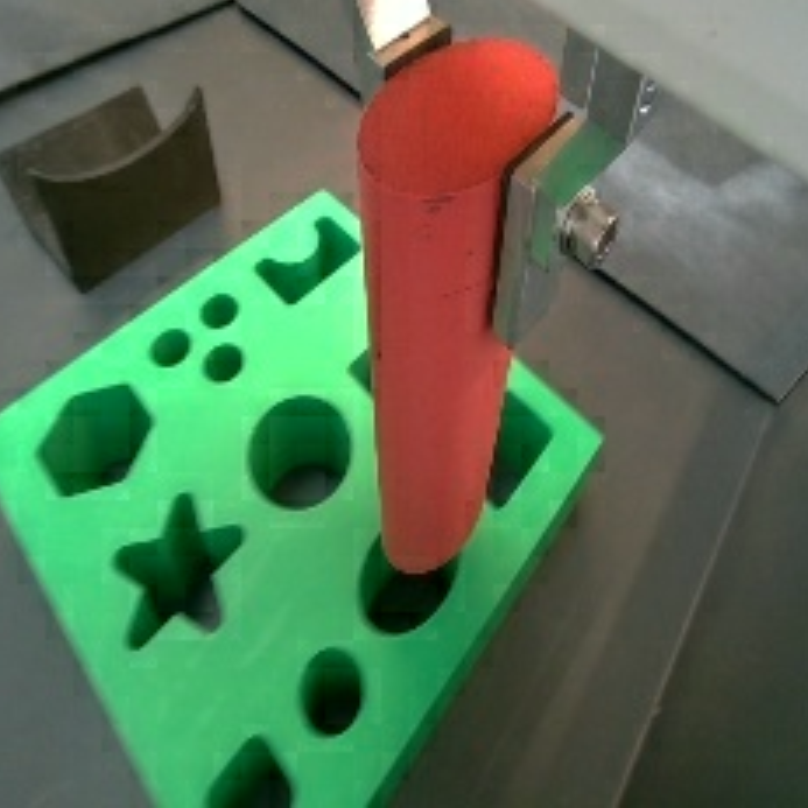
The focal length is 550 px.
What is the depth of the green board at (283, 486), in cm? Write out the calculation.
True size ≈ 22.8 cm
Endpoints: (155, 305), (439, 708)
Size in pixels = √((439 − 155)² + (708 − 305)²) = 493 px
Distance = focal length × true size / size in pixels = 550 × 22.8 / 493 = 25.4 cm
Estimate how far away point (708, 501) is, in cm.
33.8
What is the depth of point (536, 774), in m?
0.26
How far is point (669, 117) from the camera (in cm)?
42.1
